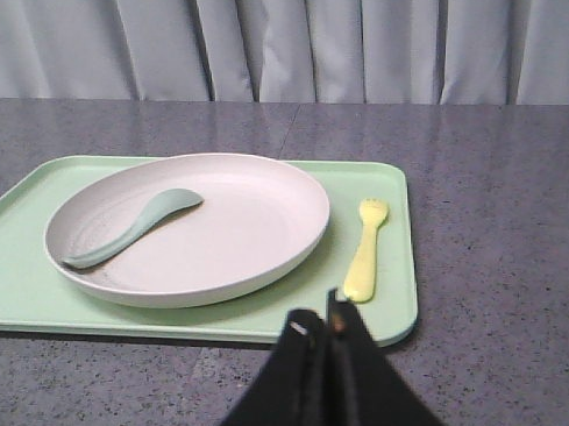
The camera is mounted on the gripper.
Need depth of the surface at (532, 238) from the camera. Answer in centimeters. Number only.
47.4
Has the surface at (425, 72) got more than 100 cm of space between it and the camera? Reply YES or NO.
NO
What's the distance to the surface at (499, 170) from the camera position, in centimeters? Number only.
59.0
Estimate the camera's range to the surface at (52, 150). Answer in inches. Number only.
27.3
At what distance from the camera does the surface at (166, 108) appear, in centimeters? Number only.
80.8
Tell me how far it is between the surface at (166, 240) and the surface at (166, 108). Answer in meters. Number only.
0.367
